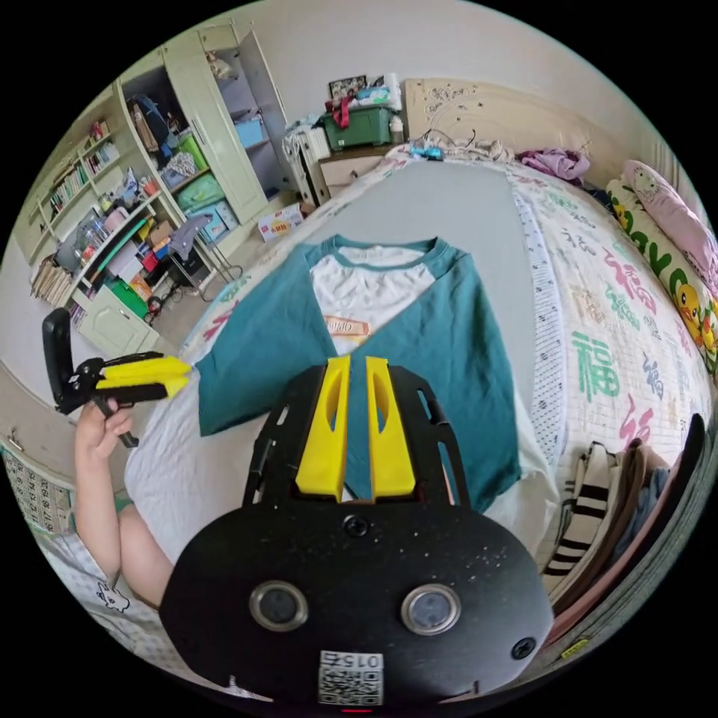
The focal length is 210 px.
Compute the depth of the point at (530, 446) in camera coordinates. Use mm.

151 mm

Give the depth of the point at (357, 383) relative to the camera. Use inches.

9.0 in

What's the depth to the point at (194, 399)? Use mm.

264 mm

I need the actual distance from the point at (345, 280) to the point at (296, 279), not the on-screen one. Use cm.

9.1 cm

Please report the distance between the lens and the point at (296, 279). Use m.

0.338 m

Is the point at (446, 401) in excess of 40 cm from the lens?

No

